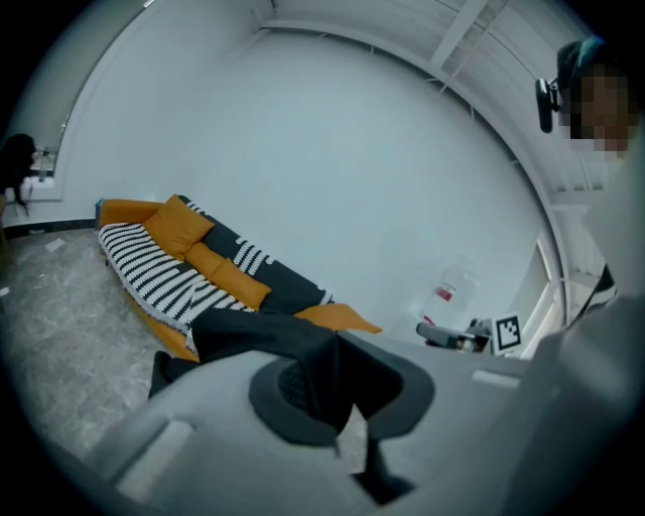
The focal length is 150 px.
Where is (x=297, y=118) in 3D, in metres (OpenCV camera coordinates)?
(-0.206, -1.022, 0.874)

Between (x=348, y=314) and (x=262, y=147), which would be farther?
(x=262, y=147)

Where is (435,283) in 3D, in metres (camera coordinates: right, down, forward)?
(0.852, 0.202, 1.024)

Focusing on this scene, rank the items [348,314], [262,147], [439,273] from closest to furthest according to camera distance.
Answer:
[348,314] → [262,147] → [439,273]

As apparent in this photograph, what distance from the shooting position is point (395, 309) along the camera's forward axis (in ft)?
3.507

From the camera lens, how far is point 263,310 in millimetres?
908

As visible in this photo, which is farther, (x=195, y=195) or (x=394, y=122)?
(x=195, y=195)

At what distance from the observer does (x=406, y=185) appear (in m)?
0.931

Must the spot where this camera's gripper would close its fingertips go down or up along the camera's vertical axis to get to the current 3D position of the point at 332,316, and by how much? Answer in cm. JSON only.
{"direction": "down", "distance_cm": 26.9}

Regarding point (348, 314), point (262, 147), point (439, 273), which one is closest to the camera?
point (348, 314)

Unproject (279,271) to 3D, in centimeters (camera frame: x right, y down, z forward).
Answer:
(-31.4, 9.5, 100.4)

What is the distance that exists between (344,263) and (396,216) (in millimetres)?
487

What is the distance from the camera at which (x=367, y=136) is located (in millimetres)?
888

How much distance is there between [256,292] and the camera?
2.926 feet

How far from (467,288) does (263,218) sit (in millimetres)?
1482

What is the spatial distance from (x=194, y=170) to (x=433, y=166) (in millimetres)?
1917

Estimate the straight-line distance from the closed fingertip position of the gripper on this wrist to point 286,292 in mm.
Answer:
932

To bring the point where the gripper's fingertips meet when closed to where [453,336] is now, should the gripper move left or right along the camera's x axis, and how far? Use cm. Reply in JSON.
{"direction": "right", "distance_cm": 20.0}

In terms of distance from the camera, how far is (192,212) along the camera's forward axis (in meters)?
0.907

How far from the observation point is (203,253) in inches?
34.17

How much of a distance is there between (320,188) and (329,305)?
0.767m

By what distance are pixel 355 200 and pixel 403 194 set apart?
1.140 feet

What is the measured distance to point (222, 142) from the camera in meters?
0.900

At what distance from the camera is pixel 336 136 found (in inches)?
35.32

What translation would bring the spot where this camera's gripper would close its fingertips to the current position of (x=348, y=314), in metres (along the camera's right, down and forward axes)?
(0.117, 0.271, 0.715)

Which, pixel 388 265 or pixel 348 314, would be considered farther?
pixel 388 265

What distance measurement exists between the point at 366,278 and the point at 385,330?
47.2cm
